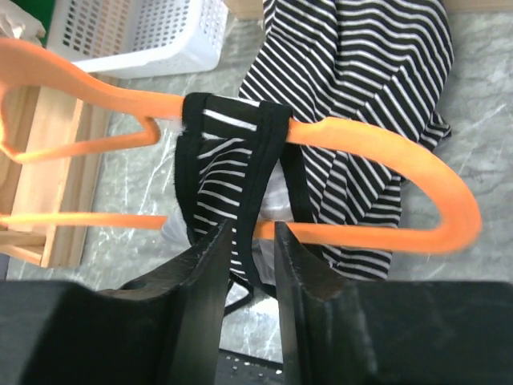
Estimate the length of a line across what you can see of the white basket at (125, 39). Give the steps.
True size: about 24.7 cm
Opposite edges: (48, 39), (222, 39)
Apparent size = 222 - 48 = 174 px
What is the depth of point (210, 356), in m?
0.096
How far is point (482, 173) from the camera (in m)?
0.284
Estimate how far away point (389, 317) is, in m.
0.032
